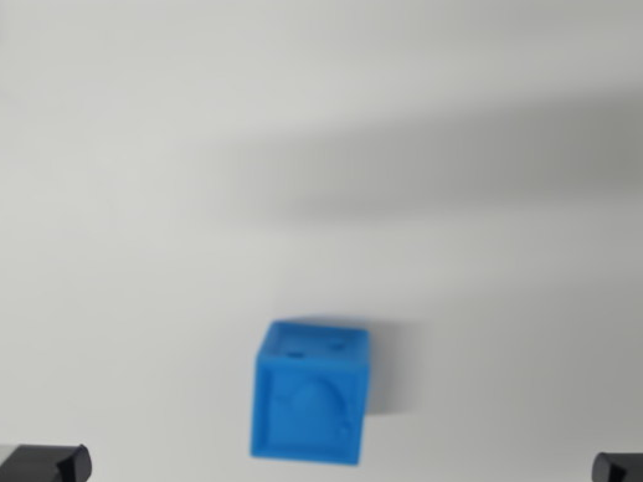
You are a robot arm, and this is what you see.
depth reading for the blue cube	292 mm
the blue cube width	52 mm
